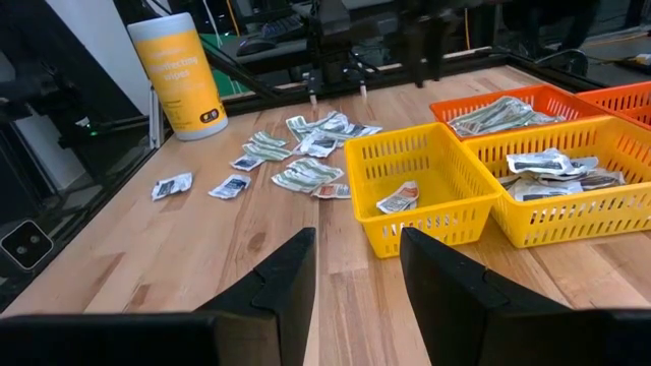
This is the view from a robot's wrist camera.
The camera is separated from the spot at (213,64) by 687 mm.
Comparing the spot at (232,220) with the spot at (471,289), the object at greater depth is the spot at (232,220).
In the real scene, the spot at (481,287) and the spot at (471,289) are separated by 3 mm, point to point.
The spot at (202,246) and the spot at (213,64) are 475 mm apart.
Of the spot at (345,133) and the spot at (481,287), the one farther from the camera is the spot at (345,133).
Going straight from the spot at (232,220) to the spot at (345,133) covers 231 mm.
